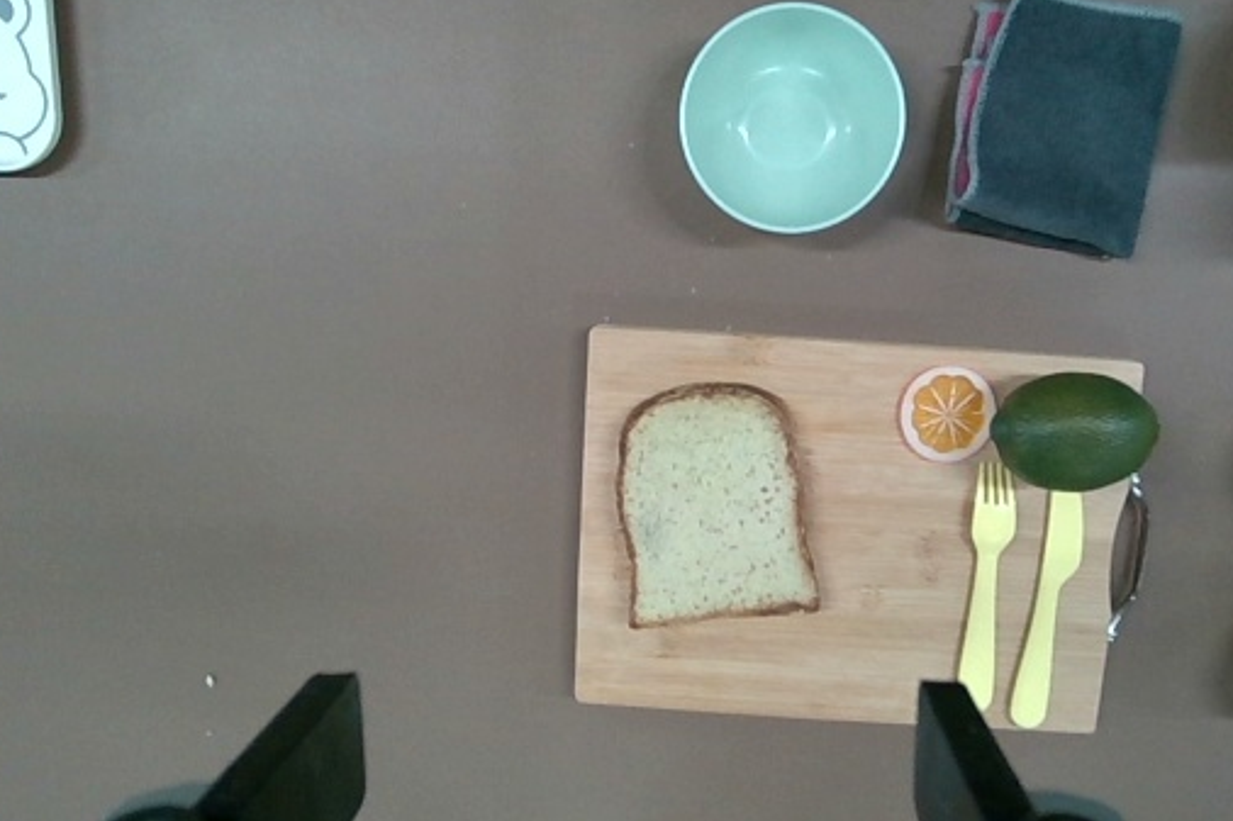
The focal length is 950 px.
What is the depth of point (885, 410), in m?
0.56
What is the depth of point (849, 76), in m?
0.52
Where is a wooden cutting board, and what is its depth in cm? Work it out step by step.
Pixel: (885, 512)
Opposite edges: (844, 720), (866, 345)
Span in pixels = √((866 − 844)² + (720 − 345)²) = 376 px
Actual span ≈ 23.9 cm
Distance = focal length × actual span / span in pixels = 950 × 23.9 / 376 = 60.4 cm
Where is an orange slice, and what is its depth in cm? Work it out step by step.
Pixel: (944, 405)
Opposite edges: (947, 366), (947, 461)
Span in pixels = 461 − 366 = 95 px
Actual span ≈ 5.7 cm
Distance = focal length × actual span / span in pixels = 950 × 5.7 / 95 = 57.0 cm
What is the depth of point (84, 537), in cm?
59.7
